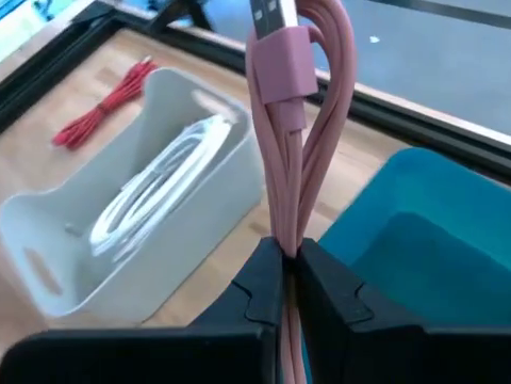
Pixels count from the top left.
Question: If someone accidentally deleted half the image and the part of the white bin at (120, 299) survived, which half went, right or left?
(A) left (B) right
Answer: B

Question: If the blue bin at (478, 257) were shoved to the right across the picture, would it head toward the edge or the middle?
(A) the middle (B) the edge
Answer: B

